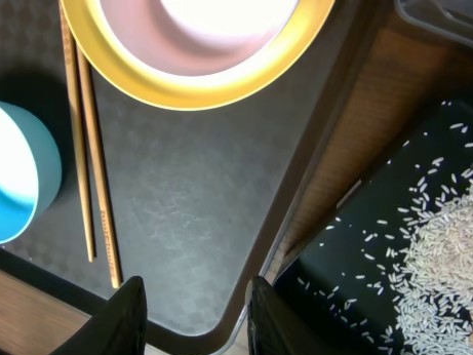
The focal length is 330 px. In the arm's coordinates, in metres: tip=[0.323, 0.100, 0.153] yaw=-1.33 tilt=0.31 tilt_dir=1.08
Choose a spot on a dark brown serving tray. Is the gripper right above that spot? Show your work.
Dark brown serving tray: pixel (210, 168)
Spot straight below the gripper: (245, 183)
Gap right in the picture ≈ -0.026 m
Gap up in the picture ≈ 0.011 m
Picture right, in the arm's axes = (cos(yaw), sin(yaw)) = (cos(-1.33), sin(-1.33)) = (0.238, -0.971)
Picture up, in the arm's axes = (-sin(yaw), cos(yaw)) = (0.971, 0.238)
Move = gap right × picture right + gap up × picture up = -0.026 × (0.238, -0.971) + 0.011 × (0.971, 0.238) = (0.004, 0.028) m
New position = tip + move = (0.323, 0.100) + (0.004, 0.028) = (0.327, 0.128) m
Distance to move = √(0.004² + 0.028²) = 0.028 m
Lined up (within 0.02 m)? 0.028 ≥ 0.02, so no
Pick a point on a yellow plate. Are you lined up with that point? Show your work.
Yellow plate: pixel (169, 91)
Spot straight below the gripper: (245, 183)
Gap right in the picture ≈ -0.054 m
Gap up in the picture ≈ 0.066 m
Picture right, in the arm's axes = (cos(yaw), sin(yaw)) = (cos(-1.33), sin(-1.33)) = (0.238, -0.971)
Picture up, in the arm's axes = (-sin(yaw), cos(yaw)) = (0.971, 0.238)
Move = gap right × picture right + gap up × picture up = -0.054 × (0.238, -0.971) + 0.066 × (0.971, 0.238) = (0.051, 0.068) m
New position = tip + move = (0.323, 0.100) + (0.051, 0.068) = (0.374, 0.168) m
Distance to move = √(0.051² + 0.068²) = 0.085 m
Lined up (within 0.02 m)? 0.085 ≥ 0.02, so no
